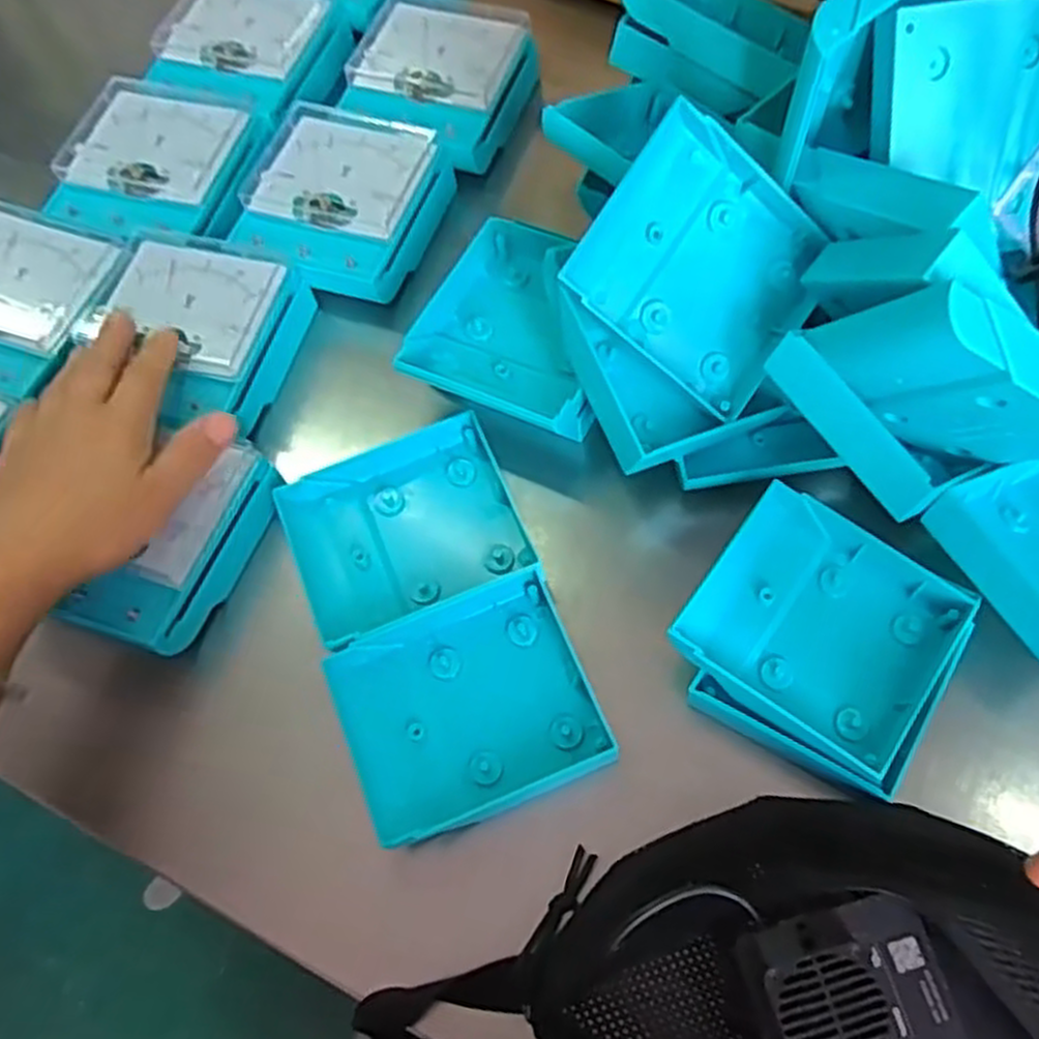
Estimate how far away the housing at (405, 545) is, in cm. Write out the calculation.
Edge pixels: (299, 573), (505, 483)
Real span ≈ 12.0 cm
Span in pixels = sqrt((505 - 299)^2 + (573 - 483)^2) = 225 px
Focal length ≈ 820 px
Depth = focal length * real span / span in pixels = 820 * 12.0 / 225 = 43.7 cm
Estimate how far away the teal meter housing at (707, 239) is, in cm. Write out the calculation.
Edge pixels: (764, 170), (640, 354)
Real span ≈ 11.2 cm
Span in pixels = sqrt((764 - 640)^2 + (354 - 170)^2) = 222 px
Depth = focal length * real span / span in pixels = 820 * 11.2 / 222 = 41.4 cm
